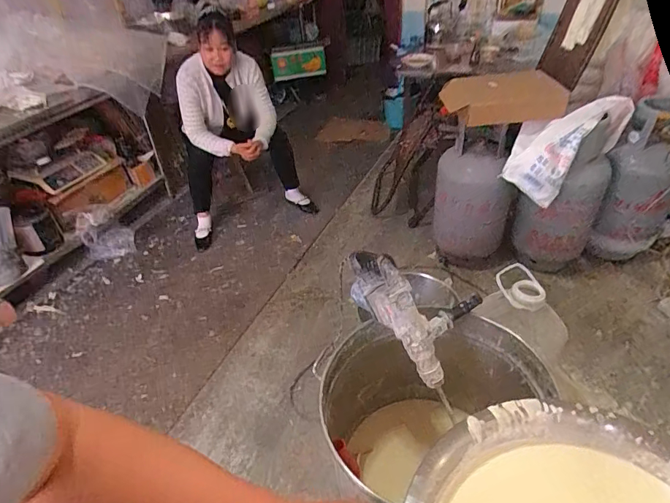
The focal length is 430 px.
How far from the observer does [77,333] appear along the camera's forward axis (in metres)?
1.886

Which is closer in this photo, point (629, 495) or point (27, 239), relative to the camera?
point (629, 495)

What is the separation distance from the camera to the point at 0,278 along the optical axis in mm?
1856

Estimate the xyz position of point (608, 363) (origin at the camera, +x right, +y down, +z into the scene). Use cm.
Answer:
(103.6, 42.4, 161.5)

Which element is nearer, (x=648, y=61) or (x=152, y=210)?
(x=648, y=61)

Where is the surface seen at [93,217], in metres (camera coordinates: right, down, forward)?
(-1.274, -0.179, 2.249)

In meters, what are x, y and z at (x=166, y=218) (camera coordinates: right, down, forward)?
(-1.095, -0.211, 2.769)

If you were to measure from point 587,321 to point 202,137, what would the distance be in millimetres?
1947

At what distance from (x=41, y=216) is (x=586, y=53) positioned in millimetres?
2566

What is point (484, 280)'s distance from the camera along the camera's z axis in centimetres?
208.8

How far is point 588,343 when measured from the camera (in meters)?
1.705

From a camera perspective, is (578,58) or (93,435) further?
(578,58)

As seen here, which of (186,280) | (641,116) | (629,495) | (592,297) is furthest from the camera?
(186,280)

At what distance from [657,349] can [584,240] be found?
20.71 inches

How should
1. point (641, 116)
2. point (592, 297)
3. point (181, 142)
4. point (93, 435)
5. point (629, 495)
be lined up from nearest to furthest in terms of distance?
point (93, 435) < point (629, 495) < point (641, 116) < point (592, 297) < point (181, 142)

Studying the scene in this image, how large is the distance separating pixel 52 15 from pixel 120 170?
2.625 ft

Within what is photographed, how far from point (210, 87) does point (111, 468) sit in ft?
6.123

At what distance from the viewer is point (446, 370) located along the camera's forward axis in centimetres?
122.0

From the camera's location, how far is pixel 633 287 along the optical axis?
6.191 ft

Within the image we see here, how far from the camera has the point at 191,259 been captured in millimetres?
2278

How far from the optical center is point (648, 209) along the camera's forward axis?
72.03 inches

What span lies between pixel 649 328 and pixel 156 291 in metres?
2.170

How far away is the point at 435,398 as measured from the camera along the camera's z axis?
4.489 ft
